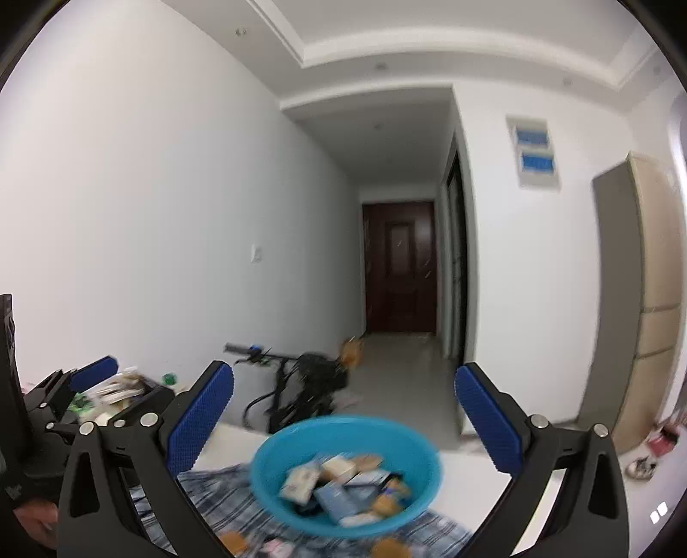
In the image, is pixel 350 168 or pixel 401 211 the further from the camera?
pixel 401 211

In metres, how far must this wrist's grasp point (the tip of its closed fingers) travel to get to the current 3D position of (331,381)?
1.685

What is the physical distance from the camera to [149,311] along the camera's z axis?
0.769 m

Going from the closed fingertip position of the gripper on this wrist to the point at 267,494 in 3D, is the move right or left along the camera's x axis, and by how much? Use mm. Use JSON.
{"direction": "left", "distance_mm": 116}

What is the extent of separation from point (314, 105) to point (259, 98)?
0.444 metres

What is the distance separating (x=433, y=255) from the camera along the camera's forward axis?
395.6 cm

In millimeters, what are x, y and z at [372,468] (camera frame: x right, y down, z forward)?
(62, 372, 448)

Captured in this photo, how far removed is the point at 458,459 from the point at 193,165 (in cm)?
138.6

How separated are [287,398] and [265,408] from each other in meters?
0.266

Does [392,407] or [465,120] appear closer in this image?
[465,120]

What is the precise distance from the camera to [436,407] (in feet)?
6.360

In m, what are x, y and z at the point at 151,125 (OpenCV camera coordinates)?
(-0.726, -0.618, 0.666)

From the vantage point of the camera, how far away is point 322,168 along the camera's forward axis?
252.7 cm

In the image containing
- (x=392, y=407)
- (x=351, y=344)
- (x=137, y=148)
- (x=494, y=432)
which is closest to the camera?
(x=494, y=432)

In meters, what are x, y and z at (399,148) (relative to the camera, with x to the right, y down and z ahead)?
(0.614, -1.491, 2.529)

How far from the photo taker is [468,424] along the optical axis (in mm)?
1430

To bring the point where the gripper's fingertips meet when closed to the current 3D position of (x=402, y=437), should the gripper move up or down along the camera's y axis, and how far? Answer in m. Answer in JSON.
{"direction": "down", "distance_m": 0.281}

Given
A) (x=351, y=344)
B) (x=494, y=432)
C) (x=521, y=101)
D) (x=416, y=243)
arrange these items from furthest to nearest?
(x=416, y=243) → (x=351, y=344) → (x=521, y=101) → (x=494, y=432)

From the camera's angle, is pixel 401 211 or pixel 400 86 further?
pixel 401 211

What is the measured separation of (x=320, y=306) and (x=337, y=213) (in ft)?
3.801

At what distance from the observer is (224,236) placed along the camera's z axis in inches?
47.00

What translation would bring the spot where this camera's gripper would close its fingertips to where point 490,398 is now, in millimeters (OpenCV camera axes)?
(50, 2, -55)

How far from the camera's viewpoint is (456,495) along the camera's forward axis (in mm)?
359

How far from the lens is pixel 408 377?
2.591 m

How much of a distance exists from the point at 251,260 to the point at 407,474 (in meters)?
1.308

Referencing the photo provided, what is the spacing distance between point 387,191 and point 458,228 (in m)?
1.955

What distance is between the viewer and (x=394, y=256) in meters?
4.145
